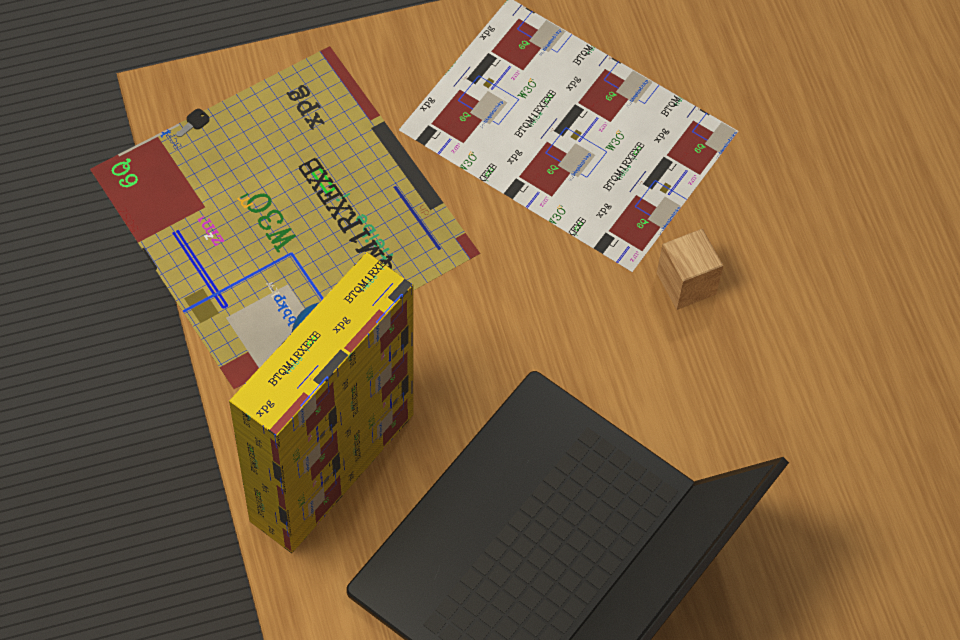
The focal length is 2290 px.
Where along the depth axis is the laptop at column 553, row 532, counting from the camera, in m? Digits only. 2.22
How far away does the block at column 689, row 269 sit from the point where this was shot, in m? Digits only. 2.30
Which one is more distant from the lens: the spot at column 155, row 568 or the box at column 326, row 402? spot at column 155, row 568
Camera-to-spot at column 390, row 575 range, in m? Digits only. 2.20
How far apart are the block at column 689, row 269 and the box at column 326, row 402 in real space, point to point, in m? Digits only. 0.46
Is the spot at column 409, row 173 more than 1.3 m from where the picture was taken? yep
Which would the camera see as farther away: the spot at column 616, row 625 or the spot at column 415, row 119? spot at column 415, row 119
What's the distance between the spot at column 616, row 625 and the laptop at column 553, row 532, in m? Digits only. 0.16
